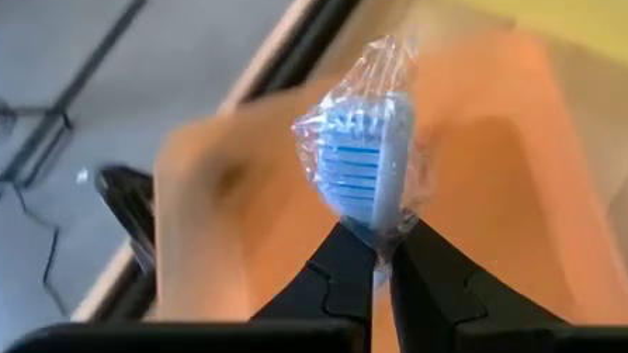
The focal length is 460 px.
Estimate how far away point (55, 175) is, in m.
1.540
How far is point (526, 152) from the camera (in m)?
0.239
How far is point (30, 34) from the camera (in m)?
1.840
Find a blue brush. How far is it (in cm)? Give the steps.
Location: (363, 145)
Opposite edges: (353, 219), (370, 98)
Apparent size = √((370 − 353)² + (219 − 98)²) = 122 px
Real size ≈ 2.4 cm
Depth = focal length × real size ÷ apparent size = 460 × 2.4 ÷ 122 = 9.0 cm
